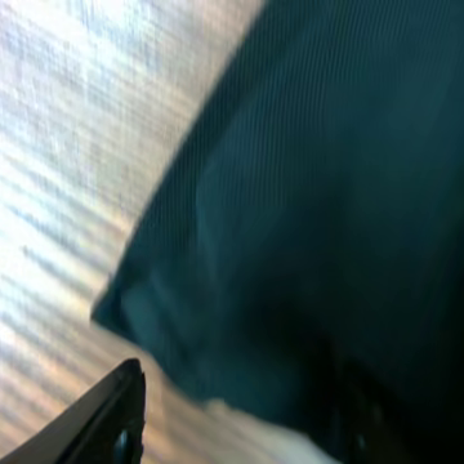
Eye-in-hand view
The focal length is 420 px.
Input: How much approach distance remains between the fingertips and the black cloth @ (397,227)?
Output: 2.1 cm or so.
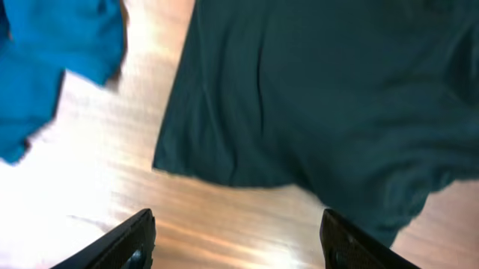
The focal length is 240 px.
Input: How much approach distance remains between the fingertips and the bright blue cloth garment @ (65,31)?
Output: 21.4 cm or so.
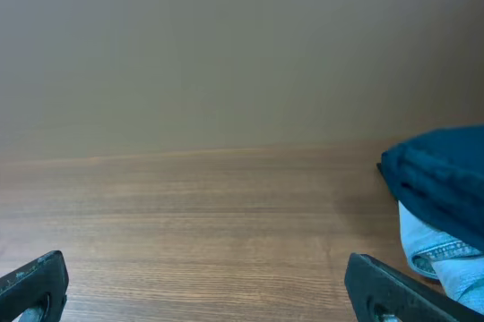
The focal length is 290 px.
Input: How much approach distance remains between the fingertips and the bright blue cloth garment @ (444,258)?
Output: 12.7 cm or so.
